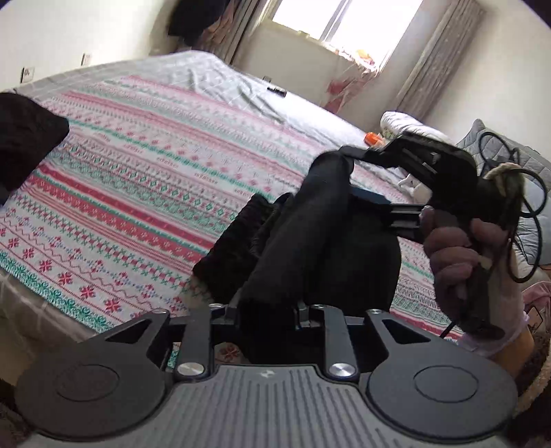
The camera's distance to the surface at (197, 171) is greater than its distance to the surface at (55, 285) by 23 centimeters.
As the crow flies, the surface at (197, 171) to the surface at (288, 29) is 247 centimeters.
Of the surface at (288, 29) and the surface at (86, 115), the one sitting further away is the surface at (288, 29).
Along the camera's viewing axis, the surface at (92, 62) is 111 centimeters out.
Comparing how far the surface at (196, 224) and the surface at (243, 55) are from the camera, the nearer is the surface at (196, 224).
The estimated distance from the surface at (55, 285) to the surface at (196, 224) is 19 centimeters.
